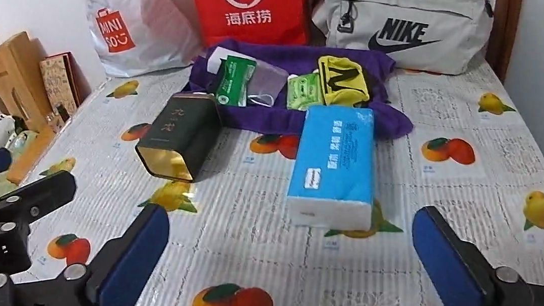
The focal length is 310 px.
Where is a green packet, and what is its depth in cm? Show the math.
Location: (303, 88)
Endpoints: (287, 94), (320, 89)
Span in the image = sqrt((320 - 287)**2 + (94 - 89)**2) = 33 px
Physical span ~ 5.2 cm
Distance from the camera = focal length * physical span / span in the image = 310 * 5.2 / 33 = 48.8 cm
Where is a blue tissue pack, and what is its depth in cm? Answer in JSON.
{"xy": [330, 191], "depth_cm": 30.6}
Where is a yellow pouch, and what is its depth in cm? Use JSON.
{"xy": [342, 81], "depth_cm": 47.7}
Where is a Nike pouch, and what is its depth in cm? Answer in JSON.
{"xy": [431, 27], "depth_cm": 52.3}
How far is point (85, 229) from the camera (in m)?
0.341
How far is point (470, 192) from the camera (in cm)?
34.6
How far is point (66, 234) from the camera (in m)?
0.334
